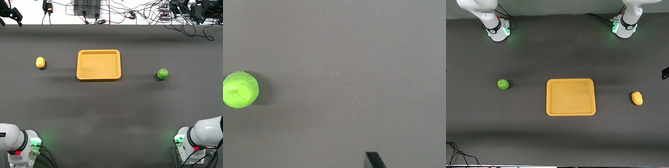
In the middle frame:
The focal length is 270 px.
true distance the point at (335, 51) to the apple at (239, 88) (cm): 21.4
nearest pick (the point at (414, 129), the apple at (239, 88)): apple at (239, 88)
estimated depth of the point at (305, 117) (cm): 61.7
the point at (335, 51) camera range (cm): 58.1
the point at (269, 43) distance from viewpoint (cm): 56.0
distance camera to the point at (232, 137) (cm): 61.1
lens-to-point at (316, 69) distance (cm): 58.7
